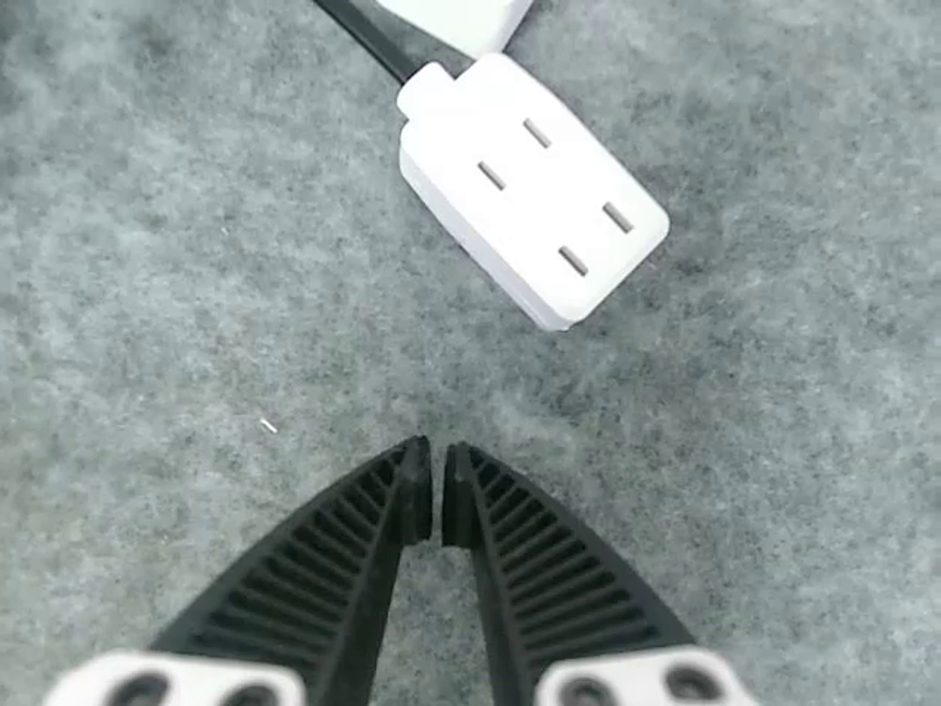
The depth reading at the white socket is 0.126 m.
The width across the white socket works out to 0.034 m.
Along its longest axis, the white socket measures 0.058 m.
